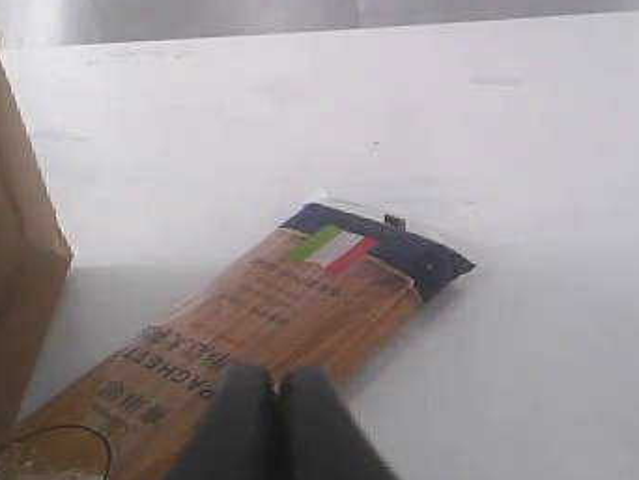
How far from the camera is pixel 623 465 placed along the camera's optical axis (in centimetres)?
35.3

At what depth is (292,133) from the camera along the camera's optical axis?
589 millimetres

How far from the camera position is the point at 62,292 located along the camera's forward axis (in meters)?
0.453

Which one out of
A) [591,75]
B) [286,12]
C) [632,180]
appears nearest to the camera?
[632,180]

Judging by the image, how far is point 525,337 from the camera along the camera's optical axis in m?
0.414

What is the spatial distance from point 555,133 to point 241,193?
198 millimetres

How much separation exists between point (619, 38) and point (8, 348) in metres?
0.506

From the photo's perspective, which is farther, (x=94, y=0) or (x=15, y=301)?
(x=94, y=0)

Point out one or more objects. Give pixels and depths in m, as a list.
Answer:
- spaghetti pack [223,344]: 0.389 m

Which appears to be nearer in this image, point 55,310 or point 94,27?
point 55,310

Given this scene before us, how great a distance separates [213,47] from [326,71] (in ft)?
0.356

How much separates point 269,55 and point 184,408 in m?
0.404

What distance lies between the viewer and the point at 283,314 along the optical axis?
403 mm

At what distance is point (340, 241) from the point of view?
445 mm

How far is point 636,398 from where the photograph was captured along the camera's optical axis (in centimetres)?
38.2

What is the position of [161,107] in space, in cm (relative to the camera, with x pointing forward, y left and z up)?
(63.1, 11.0, 9.2)

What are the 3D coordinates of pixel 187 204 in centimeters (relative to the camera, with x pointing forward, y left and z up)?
(52.1, 7.5, 2.0)

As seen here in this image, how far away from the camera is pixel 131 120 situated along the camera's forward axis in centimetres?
61.6
